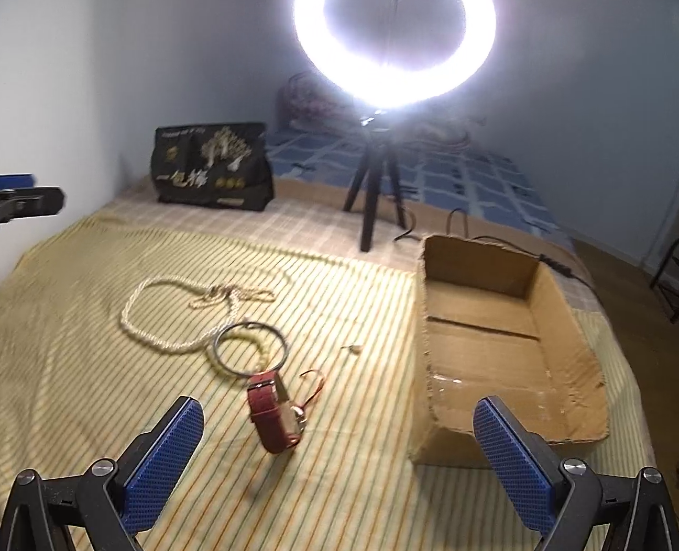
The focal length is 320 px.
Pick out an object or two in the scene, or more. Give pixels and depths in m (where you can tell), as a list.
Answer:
- open cardboard box [497, 335]: 0.330 m
- dark metal bangle [251, 348]
- brown leather watch [275, 416]: 0.191 m
- black tripod [371, 198]: 0.459 m

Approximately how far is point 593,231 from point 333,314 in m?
1.893

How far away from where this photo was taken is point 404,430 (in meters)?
0.237

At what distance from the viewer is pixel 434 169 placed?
933 millimetres

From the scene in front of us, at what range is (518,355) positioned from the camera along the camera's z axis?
12.07 inches

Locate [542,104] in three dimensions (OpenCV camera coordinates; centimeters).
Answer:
(101.9, -89.9, 123.0)

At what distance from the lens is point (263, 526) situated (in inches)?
6.50

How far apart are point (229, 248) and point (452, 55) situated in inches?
15.96

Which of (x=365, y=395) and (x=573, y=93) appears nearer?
(x=365, y=395)

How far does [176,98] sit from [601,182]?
6.437 feet

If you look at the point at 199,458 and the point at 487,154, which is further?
the point at 487,154

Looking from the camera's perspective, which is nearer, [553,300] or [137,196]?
[553,300]

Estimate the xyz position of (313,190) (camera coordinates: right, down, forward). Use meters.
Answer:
(-0.053, -0.172, 0.632)

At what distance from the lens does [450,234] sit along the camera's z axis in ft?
1.756

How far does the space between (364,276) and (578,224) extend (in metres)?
1.754

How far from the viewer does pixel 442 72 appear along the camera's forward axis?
0.351 metres

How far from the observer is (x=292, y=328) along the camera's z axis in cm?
32.2

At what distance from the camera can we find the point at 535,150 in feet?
4.518
